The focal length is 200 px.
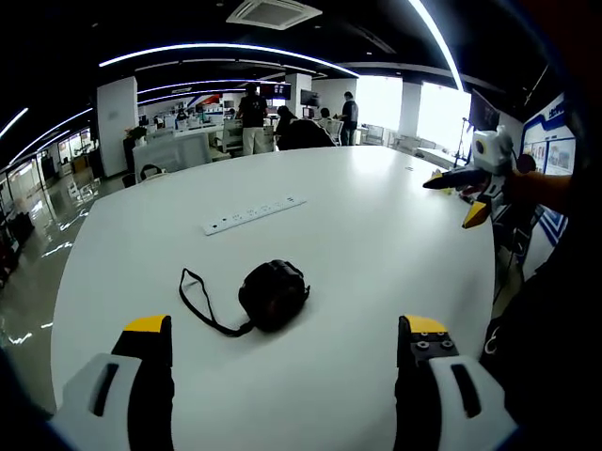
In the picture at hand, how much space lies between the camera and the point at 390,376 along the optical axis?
180mm

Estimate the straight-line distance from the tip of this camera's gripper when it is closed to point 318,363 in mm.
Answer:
145

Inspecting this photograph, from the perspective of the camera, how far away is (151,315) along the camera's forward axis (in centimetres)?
23.0

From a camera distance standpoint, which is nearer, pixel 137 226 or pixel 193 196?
pixel 137 226

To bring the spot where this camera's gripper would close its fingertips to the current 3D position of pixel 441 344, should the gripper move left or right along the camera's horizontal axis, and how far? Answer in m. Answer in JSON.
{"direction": "right", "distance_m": 0.065}

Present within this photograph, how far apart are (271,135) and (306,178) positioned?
2.579 m

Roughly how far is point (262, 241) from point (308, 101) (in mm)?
4390

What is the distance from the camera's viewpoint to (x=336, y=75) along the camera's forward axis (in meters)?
5.309

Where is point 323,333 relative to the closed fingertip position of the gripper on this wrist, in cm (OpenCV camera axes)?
(3.5, 8.6, 12.8)

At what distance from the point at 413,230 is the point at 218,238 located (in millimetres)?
491

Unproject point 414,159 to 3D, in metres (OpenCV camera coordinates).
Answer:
(1.051, -0.610, 1.448)

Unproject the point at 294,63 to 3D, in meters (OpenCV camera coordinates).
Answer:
(-0.012, -4.993, 4.469)

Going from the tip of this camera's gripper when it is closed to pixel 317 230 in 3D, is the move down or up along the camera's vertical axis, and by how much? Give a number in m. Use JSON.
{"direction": "up", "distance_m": 0.053}

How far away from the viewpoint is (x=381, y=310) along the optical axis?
273 millimetres

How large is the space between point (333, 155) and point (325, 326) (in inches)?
42.09

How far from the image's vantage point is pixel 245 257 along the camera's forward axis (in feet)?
1.186

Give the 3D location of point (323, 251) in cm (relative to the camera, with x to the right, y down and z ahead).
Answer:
(5.5, 4.6, 39.0)

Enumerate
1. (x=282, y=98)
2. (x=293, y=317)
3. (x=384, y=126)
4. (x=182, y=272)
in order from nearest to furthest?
(x=293, y=317) < (x=182, y=272) < (x=282, y=98) < (x=384, y=126)

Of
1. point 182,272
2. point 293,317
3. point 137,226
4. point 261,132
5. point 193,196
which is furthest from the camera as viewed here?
point 261,132

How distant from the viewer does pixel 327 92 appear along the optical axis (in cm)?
585.0

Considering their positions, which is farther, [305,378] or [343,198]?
[343,198]

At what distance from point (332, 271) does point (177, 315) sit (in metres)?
0.272

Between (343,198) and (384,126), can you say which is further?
(384,126)

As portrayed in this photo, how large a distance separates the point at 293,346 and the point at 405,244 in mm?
345

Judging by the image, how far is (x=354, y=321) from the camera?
25.8 centimetres

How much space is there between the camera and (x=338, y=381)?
18.2 centimetres

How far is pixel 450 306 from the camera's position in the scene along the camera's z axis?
10.30 inches
